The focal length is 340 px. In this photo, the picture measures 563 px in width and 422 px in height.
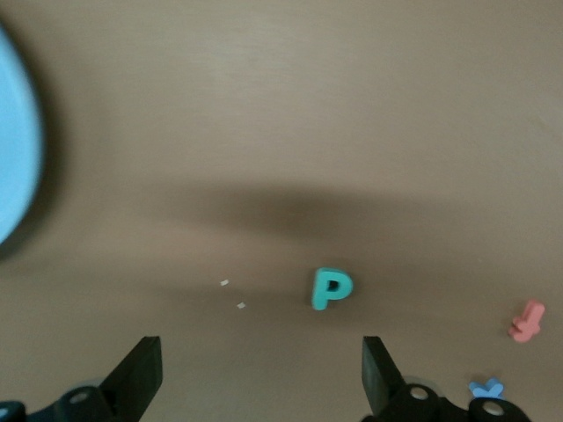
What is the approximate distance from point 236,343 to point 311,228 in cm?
10.9

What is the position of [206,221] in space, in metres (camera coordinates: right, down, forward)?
(-0.055, 0.005, 0.241)

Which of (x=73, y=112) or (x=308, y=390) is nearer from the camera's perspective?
(x=73, y=112)

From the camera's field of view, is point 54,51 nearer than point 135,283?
Yes

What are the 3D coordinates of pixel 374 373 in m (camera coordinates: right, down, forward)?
(0.034, 0.060, 0.128)

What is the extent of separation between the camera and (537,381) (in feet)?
0.905

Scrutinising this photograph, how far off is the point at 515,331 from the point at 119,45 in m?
0.348

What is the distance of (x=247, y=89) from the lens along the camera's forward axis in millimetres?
220

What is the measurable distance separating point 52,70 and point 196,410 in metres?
0.270

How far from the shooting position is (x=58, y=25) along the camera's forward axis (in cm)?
20.9

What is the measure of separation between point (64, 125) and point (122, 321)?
0.479 feet

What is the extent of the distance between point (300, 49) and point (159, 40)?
8.9 cm

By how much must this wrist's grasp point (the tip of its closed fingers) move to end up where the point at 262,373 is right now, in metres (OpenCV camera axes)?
(-0.007, 0.064, 0.106)

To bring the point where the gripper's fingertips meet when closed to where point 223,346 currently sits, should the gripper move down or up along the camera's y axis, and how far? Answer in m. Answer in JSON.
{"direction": "down", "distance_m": 0.040}

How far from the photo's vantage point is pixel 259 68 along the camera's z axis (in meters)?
0.217

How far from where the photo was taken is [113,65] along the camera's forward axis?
215 millimetres

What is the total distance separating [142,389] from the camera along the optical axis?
12.9cm

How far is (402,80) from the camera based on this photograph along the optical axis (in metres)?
0.220

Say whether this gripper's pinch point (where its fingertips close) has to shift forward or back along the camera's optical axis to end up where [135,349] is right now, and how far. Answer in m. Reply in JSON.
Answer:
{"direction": "back", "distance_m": 0.029}

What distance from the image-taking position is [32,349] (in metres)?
0.262

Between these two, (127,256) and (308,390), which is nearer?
(127,256)

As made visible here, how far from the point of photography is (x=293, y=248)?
24.6 centimetres

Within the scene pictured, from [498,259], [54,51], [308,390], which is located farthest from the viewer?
[308,390]

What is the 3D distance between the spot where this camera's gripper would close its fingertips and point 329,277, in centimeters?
9.2

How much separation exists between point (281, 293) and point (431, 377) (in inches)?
5.62

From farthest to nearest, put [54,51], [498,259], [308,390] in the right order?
[308,390] > [498,259] > [54,51]

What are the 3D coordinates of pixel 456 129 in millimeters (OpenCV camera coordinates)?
(116, -57, 228)
